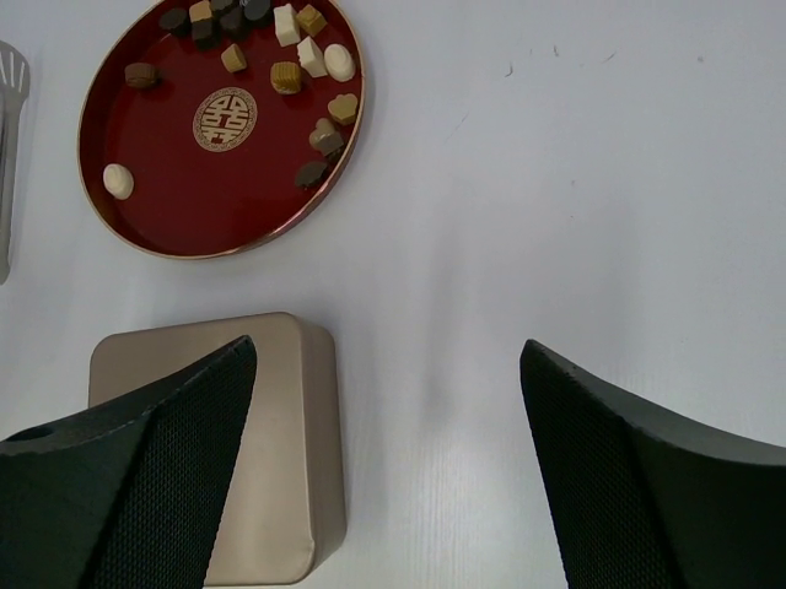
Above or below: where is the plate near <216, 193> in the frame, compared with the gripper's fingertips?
The plate near <216, 193> appears above the gripper's fingertips in the frame.

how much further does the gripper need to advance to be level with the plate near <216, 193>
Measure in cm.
Looks like 28.3 centimetres.

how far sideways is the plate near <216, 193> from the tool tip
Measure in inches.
6.6 inches to the left or so.

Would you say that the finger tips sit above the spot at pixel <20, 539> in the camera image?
Yes.

